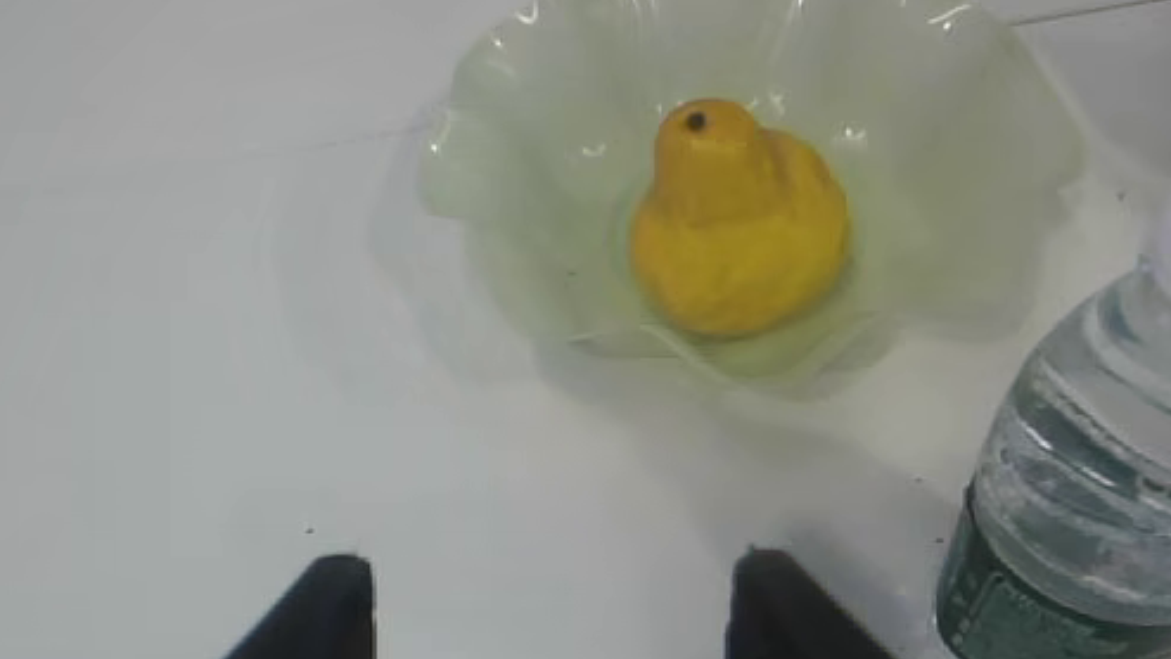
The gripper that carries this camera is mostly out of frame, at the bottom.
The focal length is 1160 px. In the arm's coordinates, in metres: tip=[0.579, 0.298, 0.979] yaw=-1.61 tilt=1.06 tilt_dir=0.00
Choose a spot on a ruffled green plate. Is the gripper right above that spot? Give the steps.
Ruffled green plate: at (882, 62)
Where the gripper would land: below the picture
Gap right in the picture ≈ 0.120 m
Gap up in the picture ≈ 0.315 m
Picture right, in the arm's axes = (cos(yaw), sin(yaw)) = (cos(-1.61), sin(-1.61)) = (-0.039, -0.999)
Picture up, in the arm's axes = (-sin(yaw), cos(yaw)) = (0.999, -0.039)
Move = gap right * picture right + gap up * picture up = 0.120 * (-0.039, -0.999) + 0.315 * (0.999, -0.039) = (0.310, -0.132) m
Target = tip + move = (0.579, 0.298) + (0.310, -0.132) = (0.889, 0.166) m
Length of the move = sqrt(0.310^2 + (-0.132)^2) = 0.337 m
Lined up (within 0.02 m)? 0.337 >= 0.02, so no
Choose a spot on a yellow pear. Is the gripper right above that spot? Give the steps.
Yellow pear: at (736, 228)
Where the gripper would land: below the picture
Gap right in the picture ≈ 0.052 m
Gap up in the picture ≈ 0.207 m
Picture right, in the arm's axes = (cos(yaw), sin(yaw)) = (cos(-1.61), sin(-1.61)) = (-0.039, -0.999)
Picture up, in the arm's axes = (-sin(yaw), cos(yaw)) = (0.999, -0.039)
Move = gap right * picture right + gap up * picture up = 0.052 * (-0.039, -0.999) + 0.207 * (0.999, -0.039) = (0.205, -0.060) m
Target = tip + move = (0.579, 0.298) + (0.205, -0.060) = (0.784, 0.238) m
Length of the move = sqrt(0.205^2 + (-0.060)^2) = 0.214 m
Lined up (within 0.02 m)? 0.214 >= 0.02, so no
